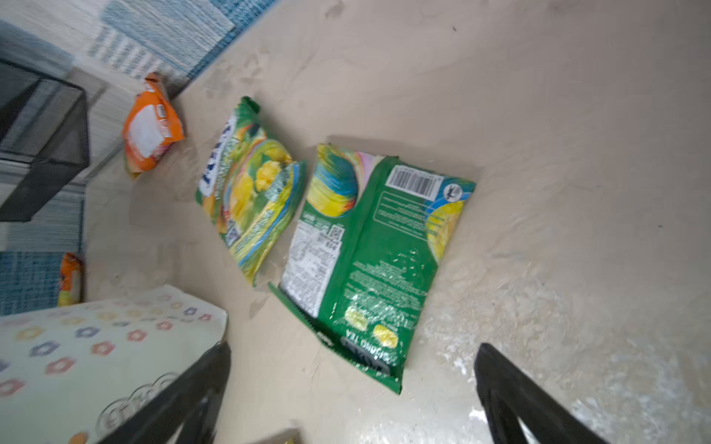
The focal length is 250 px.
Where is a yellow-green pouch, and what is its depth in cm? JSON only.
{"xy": [250, 187], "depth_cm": 23.8}
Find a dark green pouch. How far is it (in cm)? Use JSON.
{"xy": [369, 246], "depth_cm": 18.7}
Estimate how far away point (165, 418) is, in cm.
6.4
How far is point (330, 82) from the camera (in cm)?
25.2
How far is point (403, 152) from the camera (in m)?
0.206
